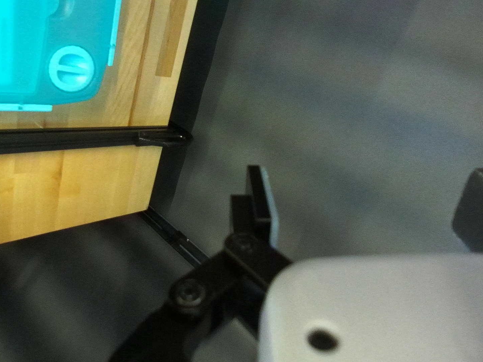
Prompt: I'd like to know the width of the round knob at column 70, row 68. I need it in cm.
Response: That'd be about 4.0 cm.

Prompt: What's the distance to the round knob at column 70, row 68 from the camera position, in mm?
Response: The camera is 317 mm from the round knob at column 70, row 68.

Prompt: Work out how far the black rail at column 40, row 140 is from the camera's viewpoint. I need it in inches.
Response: Roughly 15.7 in from the viewpoint.

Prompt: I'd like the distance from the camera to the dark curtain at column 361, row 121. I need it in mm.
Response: Somewhere near 503 mm.

